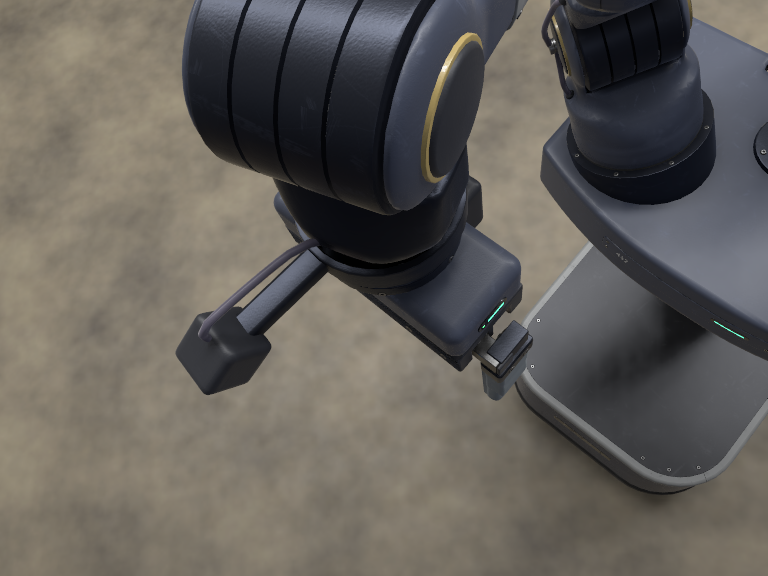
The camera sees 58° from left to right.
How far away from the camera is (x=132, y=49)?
2.25 meters

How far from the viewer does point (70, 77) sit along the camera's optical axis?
225.3 centimetres

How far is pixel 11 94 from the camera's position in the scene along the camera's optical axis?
226.8 cm

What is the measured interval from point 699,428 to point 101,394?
1.45m

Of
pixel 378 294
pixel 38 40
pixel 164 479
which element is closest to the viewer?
pixel 378 294

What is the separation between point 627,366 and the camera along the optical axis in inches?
54.72

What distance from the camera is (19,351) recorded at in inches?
75.42

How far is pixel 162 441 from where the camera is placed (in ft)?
5.76

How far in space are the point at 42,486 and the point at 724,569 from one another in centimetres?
162.4

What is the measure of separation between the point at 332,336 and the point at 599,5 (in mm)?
1304

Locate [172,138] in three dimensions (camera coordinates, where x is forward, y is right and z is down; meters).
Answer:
(2.097, -0.644, -0.455)

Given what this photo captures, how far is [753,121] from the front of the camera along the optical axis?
797 millimetres

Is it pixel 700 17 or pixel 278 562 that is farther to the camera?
pixel 700 17

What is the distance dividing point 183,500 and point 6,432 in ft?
1.80

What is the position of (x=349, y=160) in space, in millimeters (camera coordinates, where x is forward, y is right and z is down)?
(178, -9, -33)

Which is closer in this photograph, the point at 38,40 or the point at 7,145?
the point at 7,145

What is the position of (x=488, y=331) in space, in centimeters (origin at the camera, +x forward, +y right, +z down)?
(31.5, 4.8, 2.0)

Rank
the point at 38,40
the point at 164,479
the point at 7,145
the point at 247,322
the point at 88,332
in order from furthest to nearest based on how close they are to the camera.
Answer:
the point at 38,40 > the point at 7,145 > the point at 88,332 > the point at 164,479 > the point at 247,322

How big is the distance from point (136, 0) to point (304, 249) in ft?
7.95

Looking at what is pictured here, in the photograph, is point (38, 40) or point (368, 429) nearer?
point (368, 429)

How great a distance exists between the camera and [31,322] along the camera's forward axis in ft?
6.38

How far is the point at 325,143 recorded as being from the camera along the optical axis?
0.589 ft

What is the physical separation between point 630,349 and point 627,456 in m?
0.21
